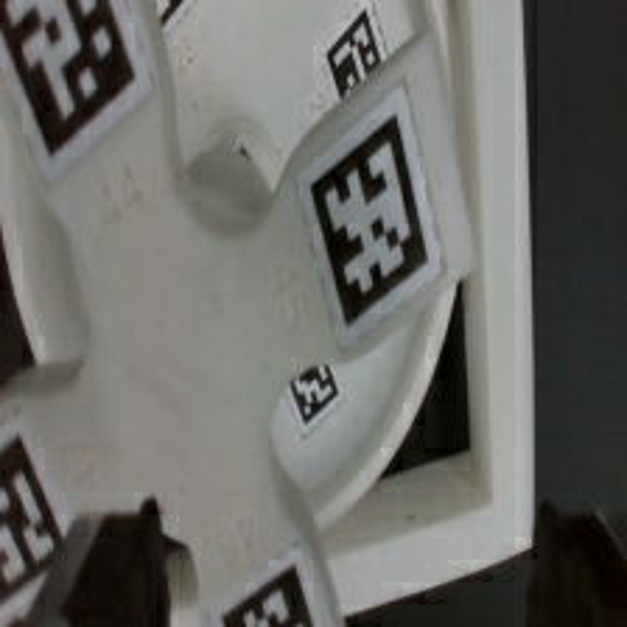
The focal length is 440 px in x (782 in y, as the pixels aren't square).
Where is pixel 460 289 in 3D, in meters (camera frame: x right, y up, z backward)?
(0.072, 0.005, -0.225)

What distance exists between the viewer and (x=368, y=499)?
0.239m

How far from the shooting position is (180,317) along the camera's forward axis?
9.8 centimetres

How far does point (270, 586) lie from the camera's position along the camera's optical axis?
0.112 meters

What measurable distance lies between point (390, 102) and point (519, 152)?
0.113 m

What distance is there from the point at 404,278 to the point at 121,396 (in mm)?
66

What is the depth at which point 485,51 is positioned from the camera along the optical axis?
178 millimetres

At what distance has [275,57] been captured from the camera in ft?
0.646

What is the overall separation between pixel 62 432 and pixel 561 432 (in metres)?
0.240

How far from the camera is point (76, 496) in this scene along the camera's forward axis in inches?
4.07

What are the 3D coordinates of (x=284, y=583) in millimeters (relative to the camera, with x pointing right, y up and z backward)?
(-8, -39, -112)

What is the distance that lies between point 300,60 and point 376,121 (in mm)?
113

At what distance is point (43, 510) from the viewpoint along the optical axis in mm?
103

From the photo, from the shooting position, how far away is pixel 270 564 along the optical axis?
0.110 m

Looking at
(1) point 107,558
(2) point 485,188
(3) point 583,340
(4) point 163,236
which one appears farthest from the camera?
(3) point 583,340

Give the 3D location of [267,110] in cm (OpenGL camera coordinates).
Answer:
(-2.3, 5.1, -20.1)

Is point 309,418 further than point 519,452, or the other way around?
point 309,418

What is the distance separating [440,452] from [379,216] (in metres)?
0.164

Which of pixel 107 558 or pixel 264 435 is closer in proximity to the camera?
pixel 107 558

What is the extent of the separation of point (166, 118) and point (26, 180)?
0.479ft

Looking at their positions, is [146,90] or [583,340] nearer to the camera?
[146,90]

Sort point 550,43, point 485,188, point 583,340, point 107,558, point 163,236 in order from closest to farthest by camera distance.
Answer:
1. point 107,558
2. point 163,236
3. point 485,188
4. point 550,43
5. point 583,340

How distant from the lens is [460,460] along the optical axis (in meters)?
0.238
